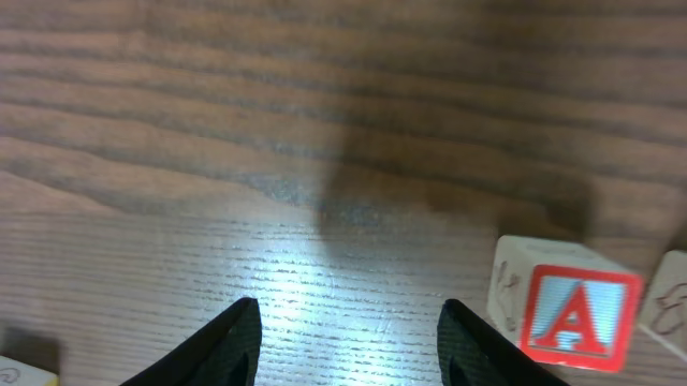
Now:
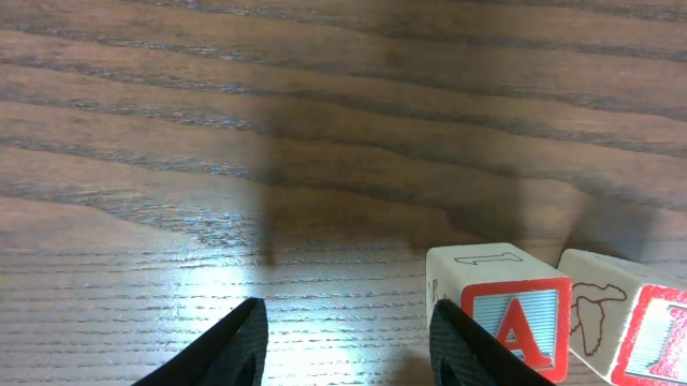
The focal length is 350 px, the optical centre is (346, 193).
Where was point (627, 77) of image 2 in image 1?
out of view
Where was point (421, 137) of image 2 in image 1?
[527, 137]
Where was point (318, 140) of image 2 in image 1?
[433, 137]
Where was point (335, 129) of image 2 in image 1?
[449, 127]
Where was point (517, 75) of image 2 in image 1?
[627, 82]
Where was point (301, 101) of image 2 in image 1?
[421, 102]
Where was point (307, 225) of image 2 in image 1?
[418, 210]
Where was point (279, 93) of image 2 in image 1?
[403, 95]
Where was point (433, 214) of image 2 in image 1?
[533, 208]
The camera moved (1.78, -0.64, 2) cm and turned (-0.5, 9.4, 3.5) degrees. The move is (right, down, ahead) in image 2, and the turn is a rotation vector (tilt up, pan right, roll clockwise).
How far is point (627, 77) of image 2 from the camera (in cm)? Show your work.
In image 1: out of view, so can't triangulate
Depth: about 11.1 cm
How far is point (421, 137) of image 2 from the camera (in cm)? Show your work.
In image 1: (527, 137)
Lens distortion: small
Corrected for the turn = (527, 137) rotated by (0.5, -9.4, -3.5) degrees = (456, 129)
Disparity in x = 456 - 421 = 35 px
Pixels from centre = 456 - 346 = 110 px
Depth = (focal length * move right - pixels from centre * move ahead) / disparity = (350 * 1.78 - 110 * 2) / 35 = (623 - 220) / 35 = 403 / 35 = 11.5 cm
